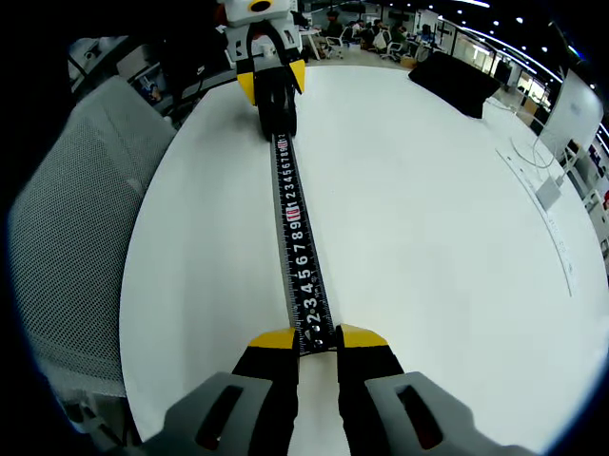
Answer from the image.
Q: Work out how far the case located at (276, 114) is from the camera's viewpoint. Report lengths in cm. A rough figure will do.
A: I'd estimate 19 centimeters.
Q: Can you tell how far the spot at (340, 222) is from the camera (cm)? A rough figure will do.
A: The camera is 16 centimeters from the spot at (340, 222).
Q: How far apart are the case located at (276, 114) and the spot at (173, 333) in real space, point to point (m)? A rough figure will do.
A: My estimate is 0.24 meters.
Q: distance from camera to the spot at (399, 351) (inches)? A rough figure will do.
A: That's 4 inches.
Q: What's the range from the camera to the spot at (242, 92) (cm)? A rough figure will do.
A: Estimated at 35 centimeters.
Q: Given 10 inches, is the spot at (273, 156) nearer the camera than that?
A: Yes.
